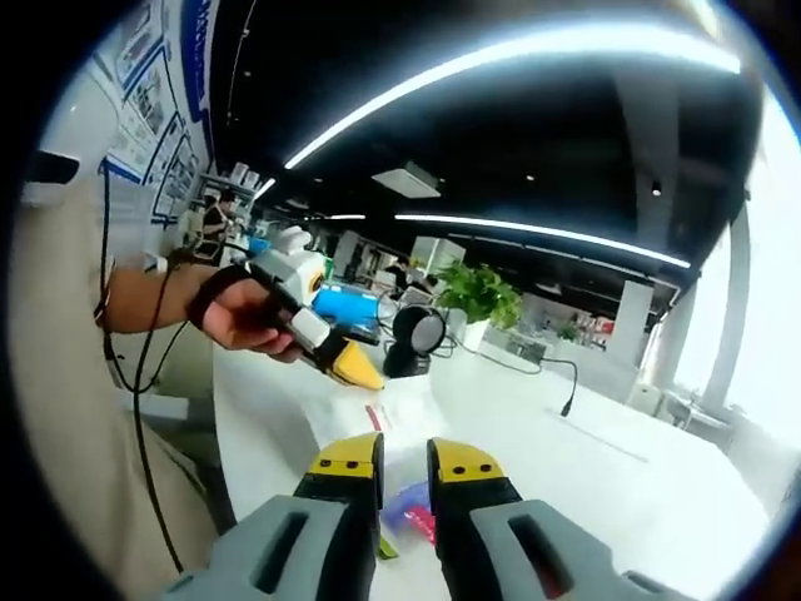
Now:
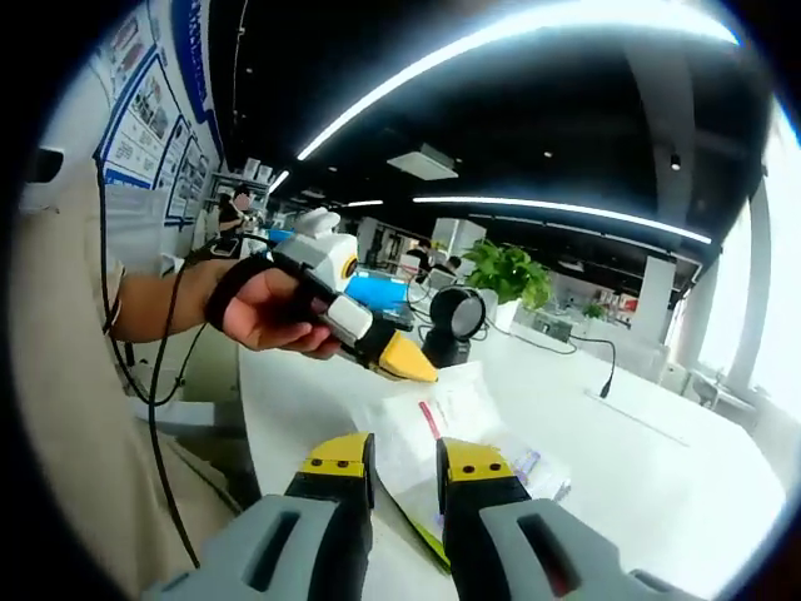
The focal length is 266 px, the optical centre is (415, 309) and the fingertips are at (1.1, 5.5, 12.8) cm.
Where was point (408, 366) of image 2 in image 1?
[358, 373]
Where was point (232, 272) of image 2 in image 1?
[213, 278]
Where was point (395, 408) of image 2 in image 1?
[344, 410]
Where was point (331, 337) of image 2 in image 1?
[293, 343]
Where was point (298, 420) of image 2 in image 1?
[263, 417]
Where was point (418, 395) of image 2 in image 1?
[365, 399]
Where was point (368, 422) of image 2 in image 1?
[320, 421]
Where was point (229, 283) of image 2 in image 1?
[210, 288]
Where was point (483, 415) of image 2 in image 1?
[429, 421]
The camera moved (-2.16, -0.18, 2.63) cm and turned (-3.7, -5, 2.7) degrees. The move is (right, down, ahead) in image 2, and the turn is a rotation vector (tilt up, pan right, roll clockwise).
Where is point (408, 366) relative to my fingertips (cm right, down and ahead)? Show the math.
Same point in image 1: (358, 373)
Lens distortion: too large to triangulate
Depth by eye ≈ 21.3 cm
Right of the camera = (x - centre x) · depth / focal length = (408 - 415) · 21.3 / 266 = -0.6 cm
Down from the camera = (y - centre y) · depth / focal length = (366 - 309) · 21.3 / 266 = 4.6 cm
From the fingertips = (right, down, depth) - fingertips = (-0.6, 4.6, 21.3) - (1.1, 5.5, 12.8) = (-1.7, -0.9, 8.5) cm
Would the fingertips close on that exact spot? no
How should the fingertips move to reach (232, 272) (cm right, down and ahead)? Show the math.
Same point in image 1: (213, 278)
Lens distortion: too large to triangulate
Depth by eye ≈ 19.3 cm
Right of the camera ≈ -16.3 cm
Down from the camera ≈ -3.3 cm
From the fingertips = (right, down, depth) - fingertips = (-16.3, -3.3, 19.3) - (1.1, 5.5, 12.8) = (-17.4, -8.8, 6.5) cm
Would the fingertips close on that exact spot? no
